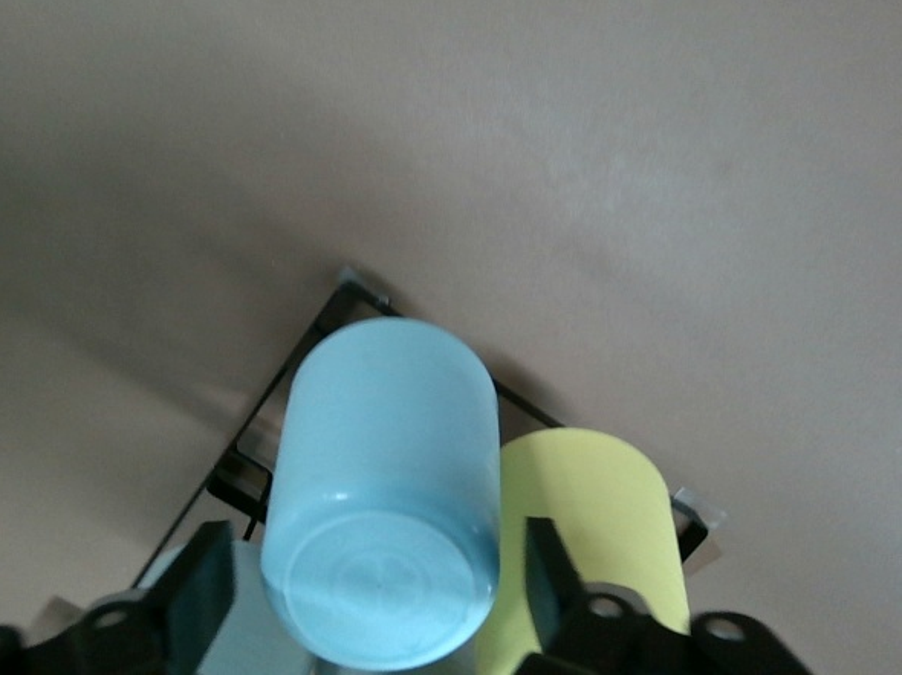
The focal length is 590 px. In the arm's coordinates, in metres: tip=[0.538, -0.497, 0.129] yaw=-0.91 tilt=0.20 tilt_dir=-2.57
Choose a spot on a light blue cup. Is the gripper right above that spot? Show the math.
Light blue cup: at (379, 561)
Where the gripper would land: (380, 538)
Offset right in the image: about 0.001 m
Offset up in the image: about 0.005 m (measured in the arm's xy plane; from this camera angle, the point appears below the landing spot)
Image right, in the arm's axes = (cos(yaw), sin(yaw)) = (cos(-0.91), sin(-0.91)) = (0.614, -0.790)
Image up, in the arm's axes = (-sin(yaw), cos(yaw)) = (0.790, 0.614)
Move = offset right * image right + offset up * image up = 0.001 * (0.614, -0.790) + 0.005 * (0.790, 0.614) = (0.005, 0.002) m
Goal = tip + move = (0.538, -0.497) + (0.005, 0.002) = (0.543, -0.495) m
Length of the move = sqrt(0.005^2 + 0.002^2) = 0.005 m
Lined up (within 0.02 m)? 0.005 < 0.02, so yes
